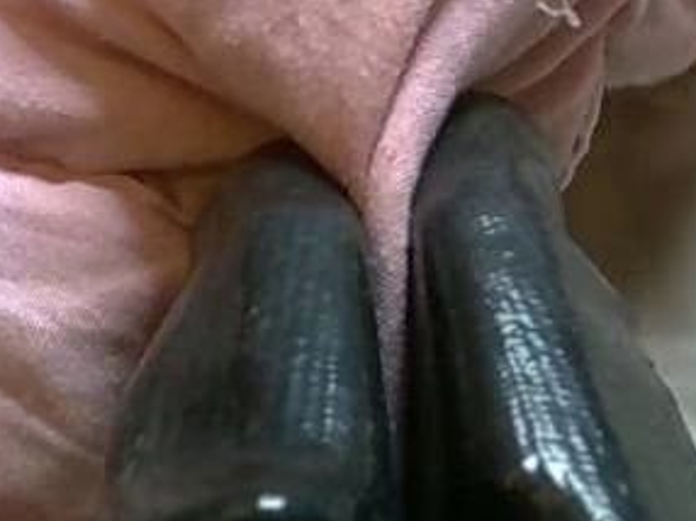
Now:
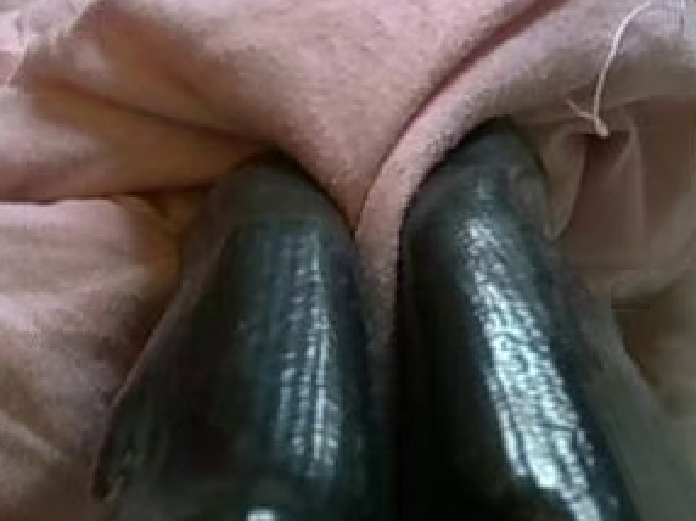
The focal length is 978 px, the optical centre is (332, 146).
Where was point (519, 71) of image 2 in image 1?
moved
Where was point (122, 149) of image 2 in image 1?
moved
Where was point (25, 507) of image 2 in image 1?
on the gripper
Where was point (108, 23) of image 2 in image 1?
on the gripper
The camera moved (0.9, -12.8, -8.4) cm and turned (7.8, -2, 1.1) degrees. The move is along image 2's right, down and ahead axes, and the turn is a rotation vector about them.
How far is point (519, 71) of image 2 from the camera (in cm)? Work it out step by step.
Match in image 1: it moved, so can't triangulate
Depth ≈ 9.3 cm
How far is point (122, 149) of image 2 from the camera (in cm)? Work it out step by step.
Match in image 1: it moved, so can't triangulate
Depth ≈ 10.9 cm
